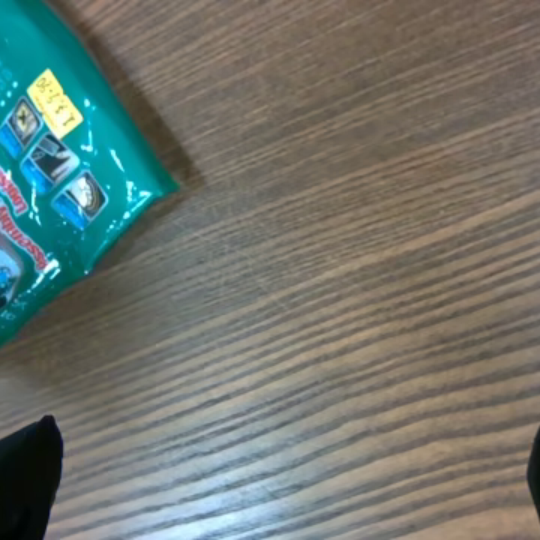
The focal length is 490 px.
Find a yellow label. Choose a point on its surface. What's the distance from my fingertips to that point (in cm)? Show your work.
Where the fingertips would meet: pixel (293, 448), depth ≈ 9.5 cm
Yellow label: pixel (54, 105), depth ≈ 17.0 cm
Forward = object depth − fingertip depth = 17.0 − 9.5 = 7.5 cm
Right of the fingertips ≈ -8.4 cm
Down from the fingertips ≈ -9.2 cm
Total distance = √(forward² + right² + down²) = √(7.5² + (-8.4)² + (-9.2)²) = 14.5 cm
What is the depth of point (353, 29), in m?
0.163
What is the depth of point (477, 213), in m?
0.162
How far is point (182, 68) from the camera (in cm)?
17.8
